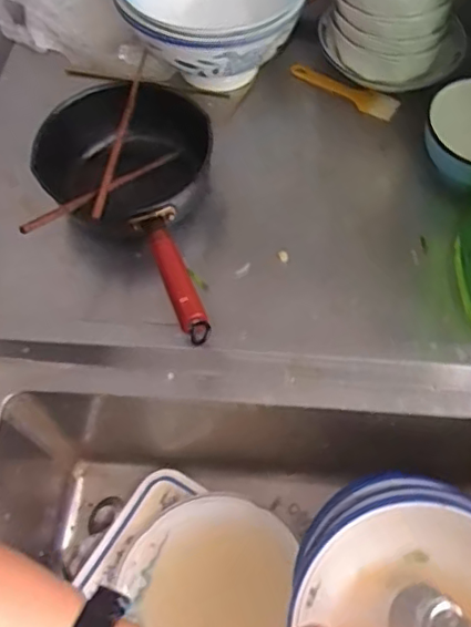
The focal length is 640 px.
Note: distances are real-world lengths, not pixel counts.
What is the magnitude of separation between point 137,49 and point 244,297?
0.361m

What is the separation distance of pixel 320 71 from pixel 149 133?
24.9 cm

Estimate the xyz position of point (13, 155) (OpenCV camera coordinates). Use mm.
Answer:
(-252, -186, 761)

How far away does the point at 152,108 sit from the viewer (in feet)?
2.483

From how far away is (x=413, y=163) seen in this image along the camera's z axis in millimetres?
771

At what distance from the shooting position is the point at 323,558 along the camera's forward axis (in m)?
0.538

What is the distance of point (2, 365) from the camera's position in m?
0.629

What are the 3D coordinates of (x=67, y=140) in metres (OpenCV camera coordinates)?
(-0.192, -0.204, 0.754)

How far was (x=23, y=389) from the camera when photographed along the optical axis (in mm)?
626

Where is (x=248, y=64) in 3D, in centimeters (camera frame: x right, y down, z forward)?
(1.8, -30.4, 75.2)

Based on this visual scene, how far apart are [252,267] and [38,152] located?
10.40 inches

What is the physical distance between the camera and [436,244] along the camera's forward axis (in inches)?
28.08

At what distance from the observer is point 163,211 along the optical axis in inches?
26.44

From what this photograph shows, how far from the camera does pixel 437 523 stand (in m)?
0.549

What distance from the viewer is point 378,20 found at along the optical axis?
2.321 ft

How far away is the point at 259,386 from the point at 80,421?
23.2cm
